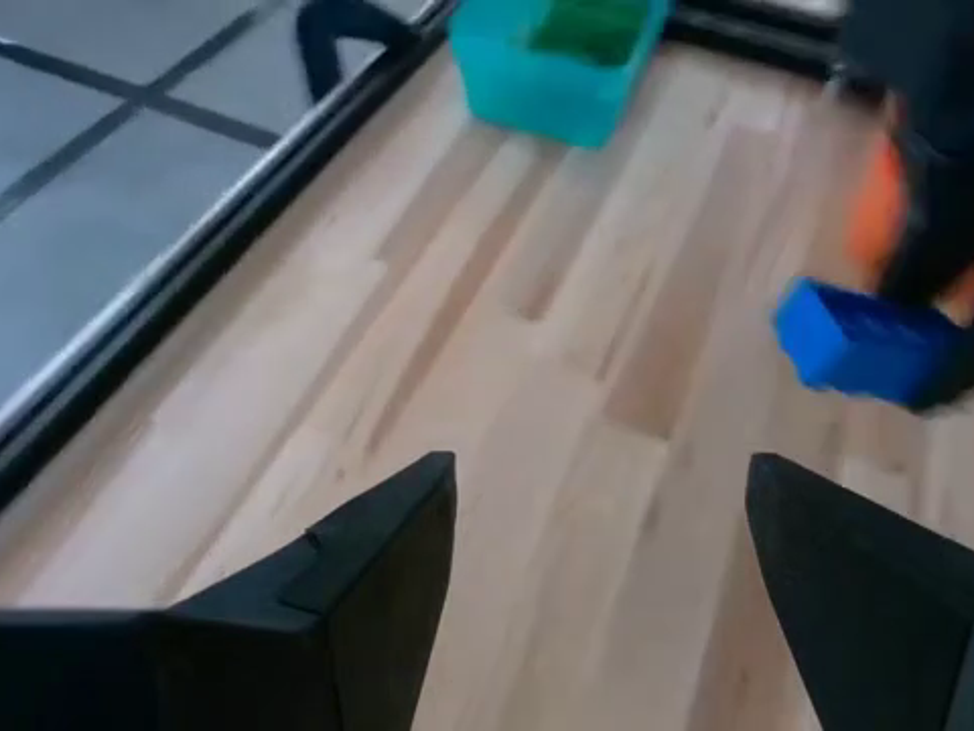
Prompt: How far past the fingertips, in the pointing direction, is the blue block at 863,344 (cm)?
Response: About 7.8 cm along the axis.

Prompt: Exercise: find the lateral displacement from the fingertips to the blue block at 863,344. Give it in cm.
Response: Best guess: 7.6 cm right.

